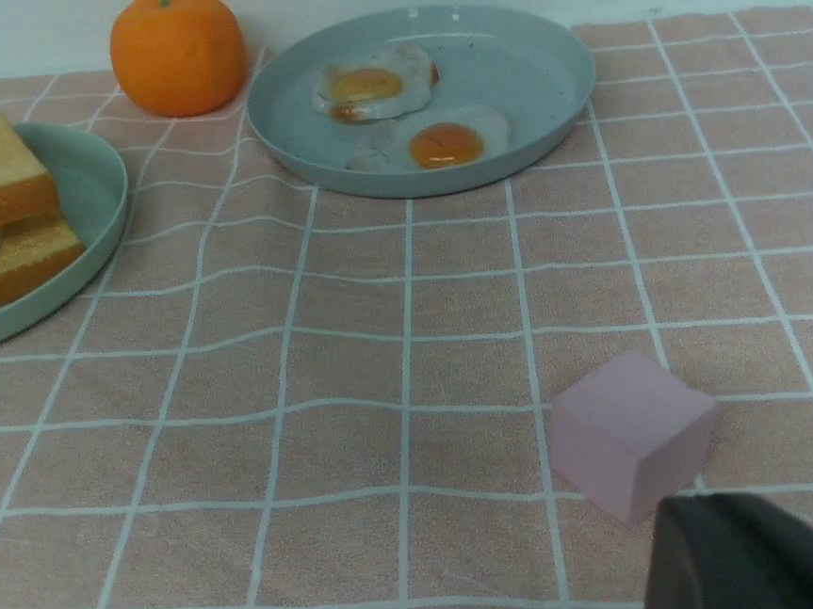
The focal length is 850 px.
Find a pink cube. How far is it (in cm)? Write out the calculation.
Location: (632, 428)
Endpoints: (561, 393), (695, 477)
Apparent size = √((695 − 561)² + (477 − 393)²) = 158 px
True size ≈ 5.1 cm
Depth = focal length × true size / apparent size = 850 × 5.1 / 158 = 27.4 cm
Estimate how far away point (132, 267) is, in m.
0.40
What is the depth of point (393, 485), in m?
0.29
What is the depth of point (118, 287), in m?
0.39
